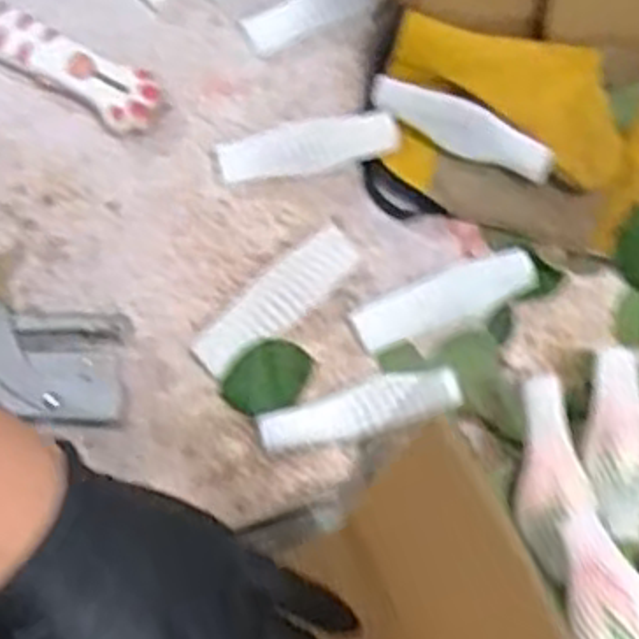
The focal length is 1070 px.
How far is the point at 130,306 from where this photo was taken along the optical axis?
0.502 metres

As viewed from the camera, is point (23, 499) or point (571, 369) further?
point (571, 369)

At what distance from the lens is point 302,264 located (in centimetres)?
50.9

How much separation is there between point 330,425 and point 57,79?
215mm

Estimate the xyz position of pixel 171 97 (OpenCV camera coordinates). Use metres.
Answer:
(-0.075, -0.112, 0.536)

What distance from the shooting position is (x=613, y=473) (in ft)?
1.461

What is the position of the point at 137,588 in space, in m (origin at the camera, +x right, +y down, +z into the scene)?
(-0.056, 0.083, 0.332)

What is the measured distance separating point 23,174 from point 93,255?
0.053 metres

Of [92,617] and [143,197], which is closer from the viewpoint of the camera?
[92,617]

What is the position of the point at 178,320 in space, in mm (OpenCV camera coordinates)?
(-66, 0, 503)

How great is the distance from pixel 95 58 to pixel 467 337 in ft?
0.741

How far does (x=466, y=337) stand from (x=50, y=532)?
25.1cm

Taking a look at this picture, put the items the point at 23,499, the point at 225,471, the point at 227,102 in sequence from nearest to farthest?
1. the point at 23,499
2. the point at 225,471
3. the point at 227,102

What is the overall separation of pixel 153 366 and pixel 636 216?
0.244 metres

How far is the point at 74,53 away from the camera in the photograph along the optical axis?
0.523m

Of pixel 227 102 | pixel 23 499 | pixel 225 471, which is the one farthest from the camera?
pixel 227 102

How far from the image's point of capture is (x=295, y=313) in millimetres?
507

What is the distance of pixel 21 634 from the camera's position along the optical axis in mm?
322

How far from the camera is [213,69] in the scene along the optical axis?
54.9cm

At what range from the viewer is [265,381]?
494mm

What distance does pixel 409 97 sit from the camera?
1.717 feet

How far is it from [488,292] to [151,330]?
0.527ft

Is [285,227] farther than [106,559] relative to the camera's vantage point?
Yes
